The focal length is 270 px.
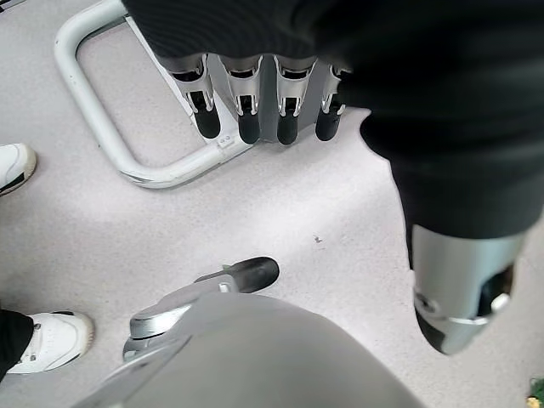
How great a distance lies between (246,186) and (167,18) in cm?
50.9

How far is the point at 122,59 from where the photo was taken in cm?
61.6

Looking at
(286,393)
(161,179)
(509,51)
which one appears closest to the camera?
(509,51)

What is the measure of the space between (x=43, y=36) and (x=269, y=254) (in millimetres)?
729

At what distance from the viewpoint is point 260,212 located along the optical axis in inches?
22.33

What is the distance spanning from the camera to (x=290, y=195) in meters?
0.581

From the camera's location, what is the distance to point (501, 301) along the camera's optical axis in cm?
7.5

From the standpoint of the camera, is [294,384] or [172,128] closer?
[294,384]

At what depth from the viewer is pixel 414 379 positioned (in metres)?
0.513

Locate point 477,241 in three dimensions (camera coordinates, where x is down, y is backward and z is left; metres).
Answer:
(0.005, -0.064, -0.048)

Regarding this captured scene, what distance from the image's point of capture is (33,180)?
0.539m

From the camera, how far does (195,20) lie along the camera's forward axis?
68 mm

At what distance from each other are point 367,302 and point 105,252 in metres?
0.530

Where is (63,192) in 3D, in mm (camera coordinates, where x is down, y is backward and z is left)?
(-54, -539, 433)

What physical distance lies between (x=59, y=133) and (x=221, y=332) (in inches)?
24.56

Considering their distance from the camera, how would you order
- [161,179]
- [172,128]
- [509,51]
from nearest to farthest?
[509,51] < [161,179] < [172,128]

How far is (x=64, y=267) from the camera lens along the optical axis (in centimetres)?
51.1

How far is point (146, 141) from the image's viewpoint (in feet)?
1.893

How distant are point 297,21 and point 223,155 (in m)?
0.515

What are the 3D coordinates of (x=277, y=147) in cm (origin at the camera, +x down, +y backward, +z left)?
(-16.4, -60.6, 0.1)

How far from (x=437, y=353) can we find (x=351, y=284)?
210mm

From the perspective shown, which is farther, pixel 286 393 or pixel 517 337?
pixel 517 337

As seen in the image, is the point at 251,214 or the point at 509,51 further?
the point at 251,214
